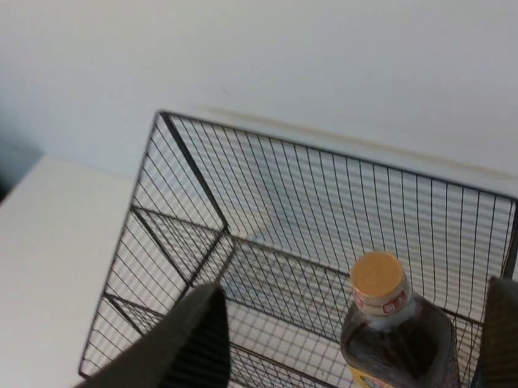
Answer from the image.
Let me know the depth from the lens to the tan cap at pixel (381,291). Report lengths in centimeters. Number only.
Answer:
36.1
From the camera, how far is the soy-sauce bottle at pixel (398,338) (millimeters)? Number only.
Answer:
392
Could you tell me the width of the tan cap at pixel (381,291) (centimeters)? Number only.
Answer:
3.5
